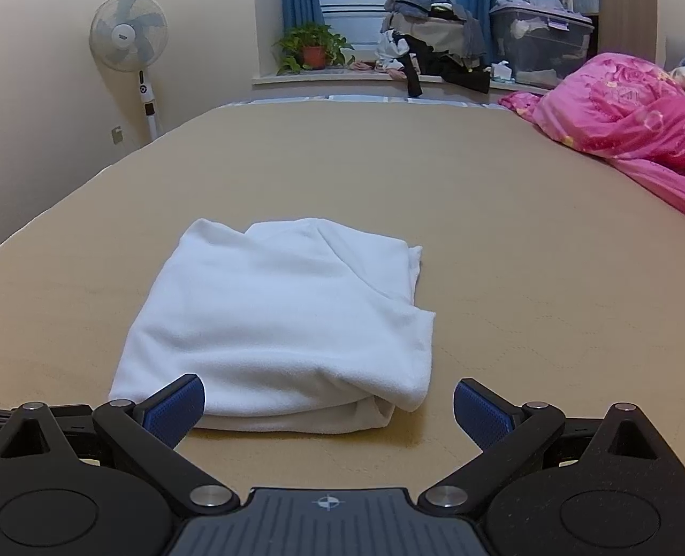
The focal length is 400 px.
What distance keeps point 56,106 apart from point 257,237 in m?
1.888

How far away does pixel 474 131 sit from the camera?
42.76 inches

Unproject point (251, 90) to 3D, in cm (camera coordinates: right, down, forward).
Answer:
(-51.2, -107.4, 207.2)

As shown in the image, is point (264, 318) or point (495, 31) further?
point (495, 31)

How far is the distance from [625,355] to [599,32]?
2.259 metres

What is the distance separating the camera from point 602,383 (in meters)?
0.313

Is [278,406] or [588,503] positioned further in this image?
[278,406]

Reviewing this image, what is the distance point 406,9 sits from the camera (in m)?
1.938

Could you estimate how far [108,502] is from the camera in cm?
4.8

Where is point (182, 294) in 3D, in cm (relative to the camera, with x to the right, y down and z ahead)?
(-15.2, 1.5, 36.2)

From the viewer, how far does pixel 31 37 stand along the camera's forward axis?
1.188 m

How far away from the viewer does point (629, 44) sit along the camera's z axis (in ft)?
4.936

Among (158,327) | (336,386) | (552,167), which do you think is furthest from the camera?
(552,167)

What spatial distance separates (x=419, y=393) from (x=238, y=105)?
160.9 cm

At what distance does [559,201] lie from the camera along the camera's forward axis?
67.4cm

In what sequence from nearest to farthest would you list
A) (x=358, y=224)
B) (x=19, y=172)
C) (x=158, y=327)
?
1. (x=158, y=327)
2. (x=358, y=224)
3. (x=19, y=172)

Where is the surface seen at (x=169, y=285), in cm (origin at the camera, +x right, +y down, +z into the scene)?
(-17.1, 0.7, 37.3)

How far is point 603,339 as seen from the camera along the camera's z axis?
1.189 ft

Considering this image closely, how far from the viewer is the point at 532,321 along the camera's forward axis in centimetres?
39.6

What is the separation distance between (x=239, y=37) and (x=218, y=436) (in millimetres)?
2234

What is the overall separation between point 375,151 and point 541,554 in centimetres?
91.1

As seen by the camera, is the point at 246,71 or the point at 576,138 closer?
the point at 576,138

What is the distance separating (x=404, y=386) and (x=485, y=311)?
184 millimetres
